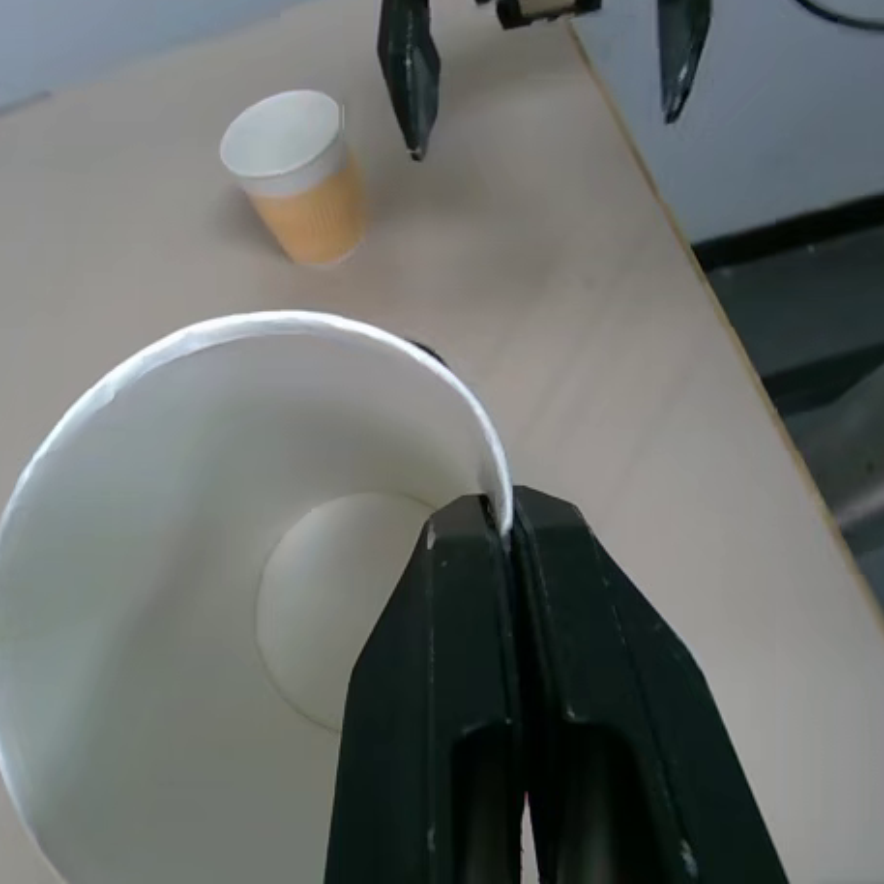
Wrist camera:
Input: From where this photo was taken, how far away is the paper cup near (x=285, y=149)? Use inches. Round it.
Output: 16 inches.
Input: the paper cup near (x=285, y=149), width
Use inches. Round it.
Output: 2 inches.
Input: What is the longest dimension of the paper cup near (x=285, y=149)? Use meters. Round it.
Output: 0.09 meters.
